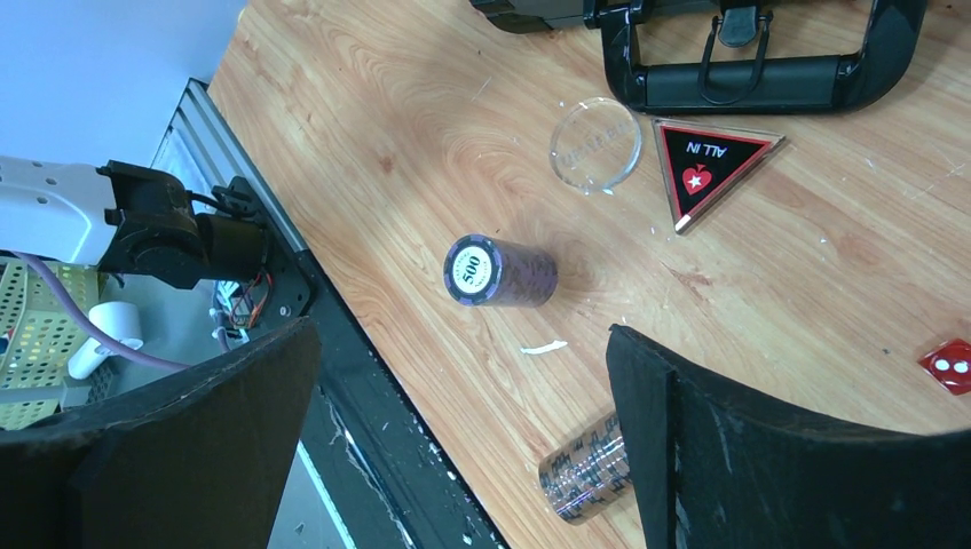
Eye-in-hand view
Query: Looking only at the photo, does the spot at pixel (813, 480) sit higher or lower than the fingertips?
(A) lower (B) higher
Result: A
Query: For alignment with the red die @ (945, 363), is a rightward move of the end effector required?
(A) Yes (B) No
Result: A
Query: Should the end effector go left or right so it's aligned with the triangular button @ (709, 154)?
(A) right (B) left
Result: A
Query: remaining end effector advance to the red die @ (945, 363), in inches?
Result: 0.7 inches
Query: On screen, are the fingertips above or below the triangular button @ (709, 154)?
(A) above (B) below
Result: B
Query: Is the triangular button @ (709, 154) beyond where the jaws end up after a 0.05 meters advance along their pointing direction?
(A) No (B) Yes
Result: B
